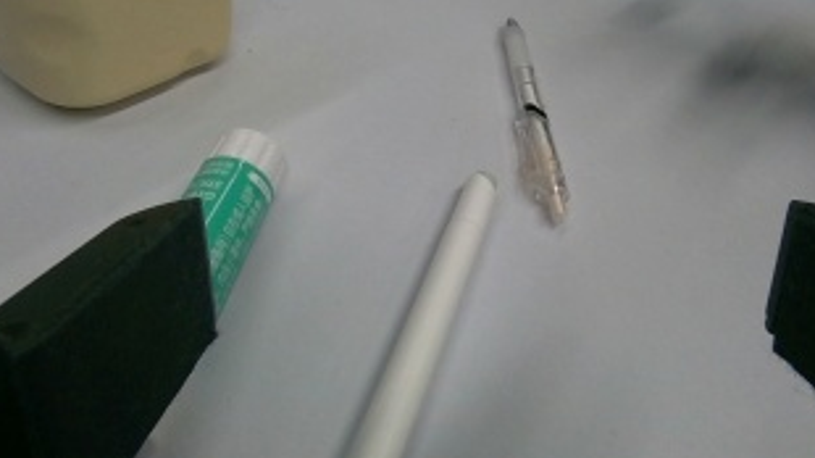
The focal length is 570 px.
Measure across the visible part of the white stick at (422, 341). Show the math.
Actual size ≈ 1.2 cm
Edges: (400, 332), (439, 349)
Size in pixels = √((439 - 400)² + (349 - 332)²) = 43 px
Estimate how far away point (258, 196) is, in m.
0.179
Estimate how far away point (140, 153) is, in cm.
20.9
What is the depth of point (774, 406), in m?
0.186
